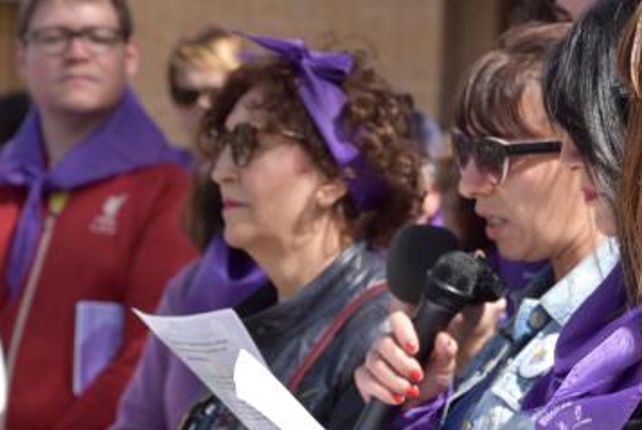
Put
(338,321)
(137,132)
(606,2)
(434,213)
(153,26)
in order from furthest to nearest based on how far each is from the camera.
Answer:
1. (153,26)
2. (137,132)
3. (434,213)
4. (338,321)
5. (606,2)

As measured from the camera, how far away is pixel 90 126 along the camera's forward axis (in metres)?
8.35

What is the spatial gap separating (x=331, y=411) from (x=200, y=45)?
437cm

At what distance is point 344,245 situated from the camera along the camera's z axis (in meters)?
5.90

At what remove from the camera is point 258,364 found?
4.07 metres

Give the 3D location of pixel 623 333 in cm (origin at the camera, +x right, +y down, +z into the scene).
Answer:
(38, 15, 391)

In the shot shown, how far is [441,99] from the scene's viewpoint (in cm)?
2142

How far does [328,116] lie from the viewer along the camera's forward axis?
5.79m

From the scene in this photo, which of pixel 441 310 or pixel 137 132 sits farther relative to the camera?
pixel 137 132

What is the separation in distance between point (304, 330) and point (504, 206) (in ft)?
2.38

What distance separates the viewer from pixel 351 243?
5889 mm

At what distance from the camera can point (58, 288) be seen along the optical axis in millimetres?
7692

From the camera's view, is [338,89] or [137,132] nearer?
[338,89]

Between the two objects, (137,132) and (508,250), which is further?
(137,132)

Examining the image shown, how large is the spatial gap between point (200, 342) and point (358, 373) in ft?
0.80

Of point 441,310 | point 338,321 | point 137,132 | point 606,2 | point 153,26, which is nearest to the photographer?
point 606,2

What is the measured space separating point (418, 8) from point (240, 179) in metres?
15.3

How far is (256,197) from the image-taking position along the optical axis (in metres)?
5.83

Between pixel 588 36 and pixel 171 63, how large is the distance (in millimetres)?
6131

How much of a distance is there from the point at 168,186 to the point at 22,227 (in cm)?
39

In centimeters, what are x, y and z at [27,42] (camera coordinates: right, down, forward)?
(-81, -48, 854)

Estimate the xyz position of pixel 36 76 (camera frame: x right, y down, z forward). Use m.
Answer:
(-0.76, -0.37, 8.34)

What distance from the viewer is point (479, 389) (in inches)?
186
